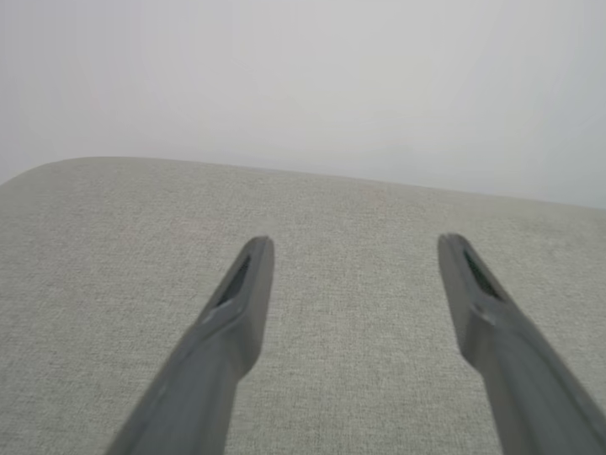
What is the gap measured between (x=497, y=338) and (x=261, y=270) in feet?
0.167

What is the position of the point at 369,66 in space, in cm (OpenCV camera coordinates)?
(9.7, -23.6, 58.2)

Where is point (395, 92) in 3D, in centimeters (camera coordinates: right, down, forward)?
(13.8, -20.5, 60.1)

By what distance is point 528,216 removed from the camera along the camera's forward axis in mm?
438

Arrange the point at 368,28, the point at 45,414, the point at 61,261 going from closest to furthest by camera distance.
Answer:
the point at 45,414
the point at 61,261
the point at 368,28

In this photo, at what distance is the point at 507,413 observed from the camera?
0.221ft

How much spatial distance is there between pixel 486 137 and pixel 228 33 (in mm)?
423

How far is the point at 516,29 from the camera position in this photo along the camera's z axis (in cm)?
54.0

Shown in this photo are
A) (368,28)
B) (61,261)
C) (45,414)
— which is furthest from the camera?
(368,28)

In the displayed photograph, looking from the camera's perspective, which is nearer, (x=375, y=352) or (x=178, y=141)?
(x=375, y=352)

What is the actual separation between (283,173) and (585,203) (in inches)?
22.02

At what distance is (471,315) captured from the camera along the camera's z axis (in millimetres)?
78

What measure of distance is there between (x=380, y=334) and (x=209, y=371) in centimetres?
22.5

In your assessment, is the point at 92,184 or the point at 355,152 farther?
the point at 355,152

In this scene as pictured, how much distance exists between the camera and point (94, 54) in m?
0.595

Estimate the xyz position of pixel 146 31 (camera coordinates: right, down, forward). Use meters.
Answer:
(-0.214, -0.269, 0.574)

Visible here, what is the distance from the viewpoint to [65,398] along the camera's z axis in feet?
0.816

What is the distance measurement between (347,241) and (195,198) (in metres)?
0.161

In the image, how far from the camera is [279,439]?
232mm

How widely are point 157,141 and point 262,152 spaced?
0.157m

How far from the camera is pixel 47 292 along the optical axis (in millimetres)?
315

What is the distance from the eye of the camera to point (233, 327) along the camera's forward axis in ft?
0.271

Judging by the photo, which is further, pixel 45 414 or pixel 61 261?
pixel 61 261
